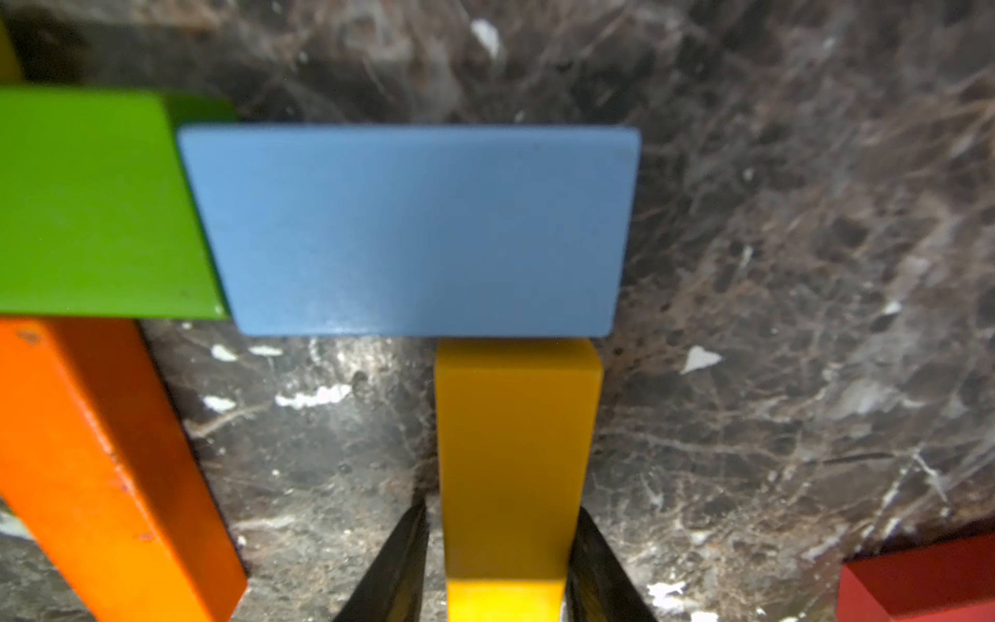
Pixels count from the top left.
> Which is closer to the gripper's jaws: the long amber-yellow block near (516, 390), or the orange block near (101, 484)?
Closer one's the long amber-yellow block.
> Should the hand be moved left or right to match up with the blue block near (374, 229)?
The answer is left.
